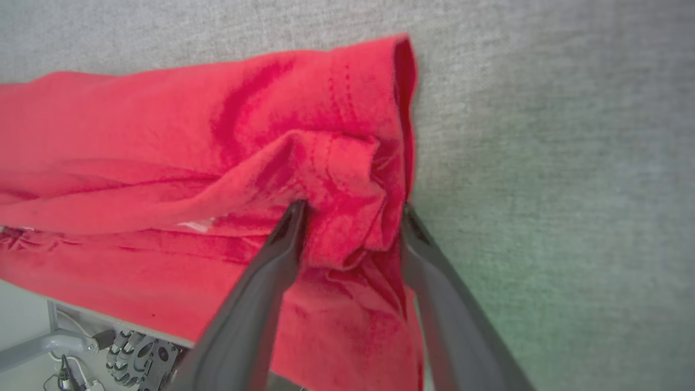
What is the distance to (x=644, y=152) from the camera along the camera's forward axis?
6.4 cm

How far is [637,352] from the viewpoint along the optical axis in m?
0.07
